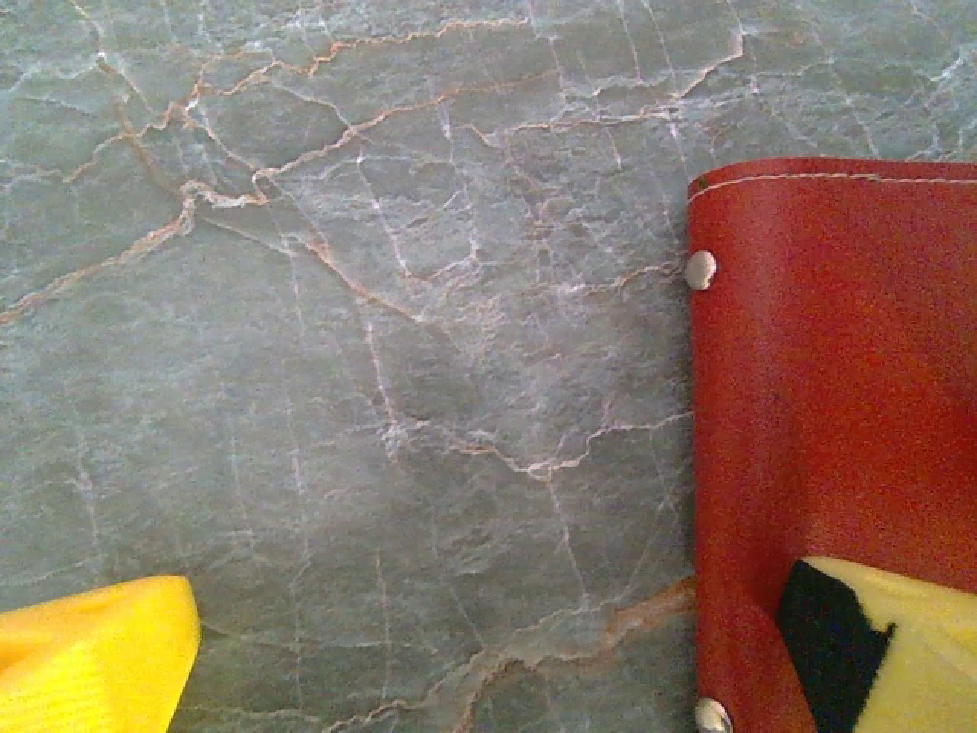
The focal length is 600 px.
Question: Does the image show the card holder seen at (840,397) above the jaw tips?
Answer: Yes.

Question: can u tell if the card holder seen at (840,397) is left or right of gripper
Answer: Right.

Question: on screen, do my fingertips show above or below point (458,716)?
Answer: Above.

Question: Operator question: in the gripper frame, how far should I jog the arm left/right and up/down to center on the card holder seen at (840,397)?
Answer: Right by 56 mm, up by 26 mm.

